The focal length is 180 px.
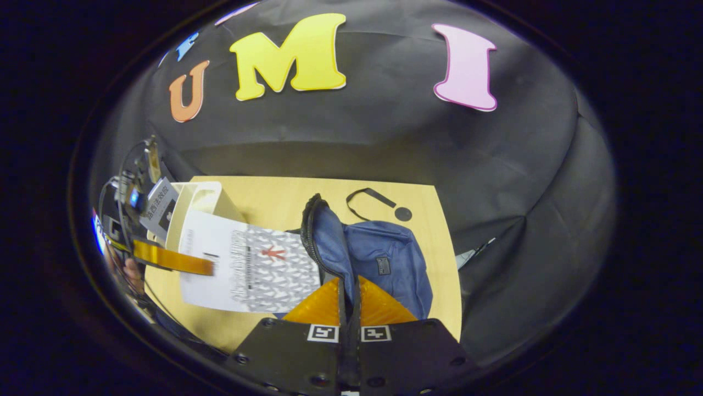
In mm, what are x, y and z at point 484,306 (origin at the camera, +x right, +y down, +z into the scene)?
(608, 466, 536)

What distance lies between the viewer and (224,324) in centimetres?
29.9

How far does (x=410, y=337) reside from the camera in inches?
2.34

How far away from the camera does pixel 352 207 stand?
57.0 centimetres

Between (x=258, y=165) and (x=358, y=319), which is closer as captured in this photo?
(x=358, y=319)

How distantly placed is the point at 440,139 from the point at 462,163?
126mm

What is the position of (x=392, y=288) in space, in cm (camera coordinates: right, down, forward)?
(9.5, 18.0, 35.6)

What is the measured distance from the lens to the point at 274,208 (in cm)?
57.2

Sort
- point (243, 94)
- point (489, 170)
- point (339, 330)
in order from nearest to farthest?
point (339, 330) < point (243, 94) < point (489, 170)

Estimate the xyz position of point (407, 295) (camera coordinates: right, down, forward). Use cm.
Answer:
(12.6, 19.5, 33.8)

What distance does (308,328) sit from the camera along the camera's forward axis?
6.8cm

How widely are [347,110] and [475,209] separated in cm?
61.8

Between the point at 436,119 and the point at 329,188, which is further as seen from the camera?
the point at 329,188

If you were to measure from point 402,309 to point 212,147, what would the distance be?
83.7cm

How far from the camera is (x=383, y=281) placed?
36.5cm

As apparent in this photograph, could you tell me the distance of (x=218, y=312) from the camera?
319mm

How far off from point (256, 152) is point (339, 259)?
61.1 centimetres

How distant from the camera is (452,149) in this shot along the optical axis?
43.8 cm

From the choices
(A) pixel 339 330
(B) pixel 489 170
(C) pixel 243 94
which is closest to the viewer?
(A) pixel 339 330

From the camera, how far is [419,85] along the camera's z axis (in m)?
0.30

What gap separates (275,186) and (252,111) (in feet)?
1.08

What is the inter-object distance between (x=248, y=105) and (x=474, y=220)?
0.98 metres
